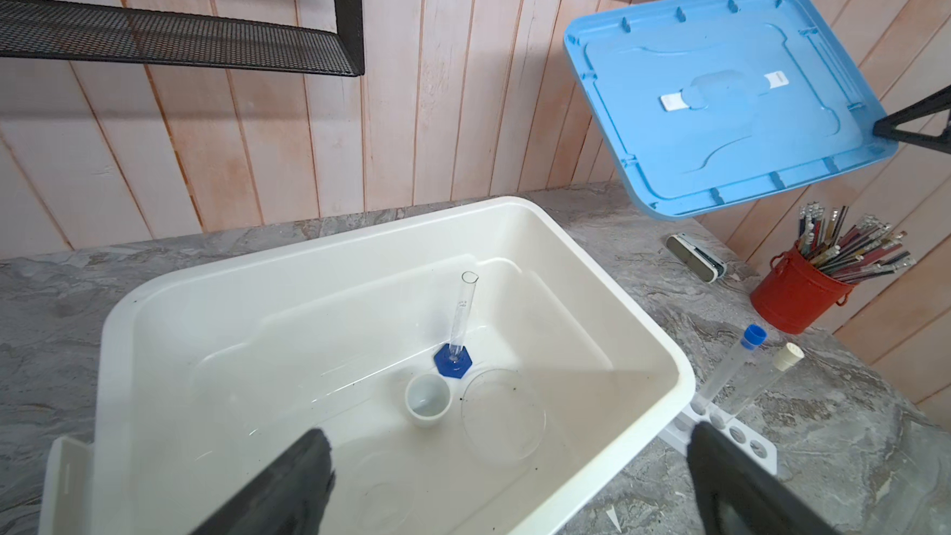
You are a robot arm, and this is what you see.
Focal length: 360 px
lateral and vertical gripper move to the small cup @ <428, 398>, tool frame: Left 8 centimetres / down 21 centimetres
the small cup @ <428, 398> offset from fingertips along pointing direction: 20 centimetres
